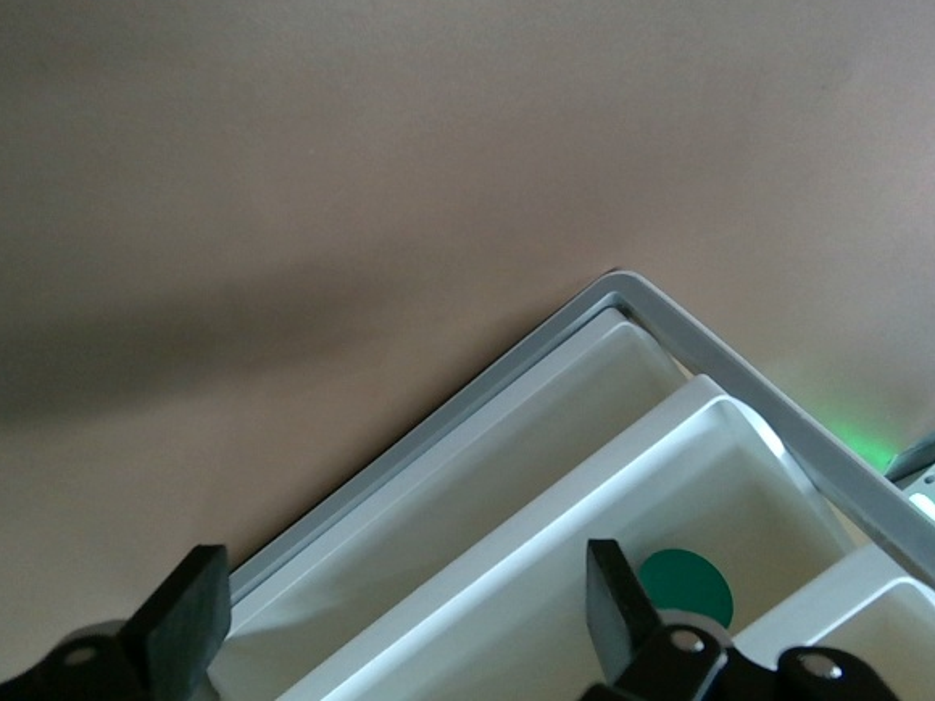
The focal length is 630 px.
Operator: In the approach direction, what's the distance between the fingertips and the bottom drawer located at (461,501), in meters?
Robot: 0.112 m
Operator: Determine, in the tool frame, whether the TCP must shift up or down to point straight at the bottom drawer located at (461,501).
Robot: down
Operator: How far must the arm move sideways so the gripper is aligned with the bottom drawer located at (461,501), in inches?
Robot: right 0.6 in
